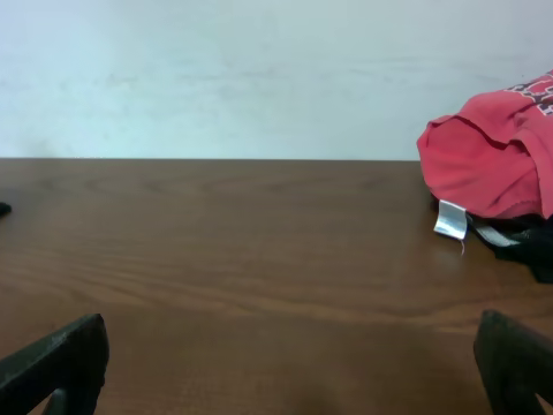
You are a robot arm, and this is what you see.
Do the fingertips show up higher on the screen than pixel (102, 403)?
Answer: Yes.
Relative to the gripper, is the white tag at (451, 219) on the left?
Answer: No.
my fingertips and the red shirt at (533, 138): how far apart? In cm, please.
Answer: Approx. 34.7 cm.
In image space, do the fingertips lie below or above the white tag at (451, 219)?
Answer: Below.
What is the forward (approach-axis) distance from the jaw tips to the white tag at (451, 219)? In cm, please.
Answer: Approx. 29.4 cm.
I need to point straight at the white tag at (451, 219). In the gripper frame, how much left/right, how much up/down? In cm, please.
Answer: Right by 17.6 cm, down by 11.2 cm.
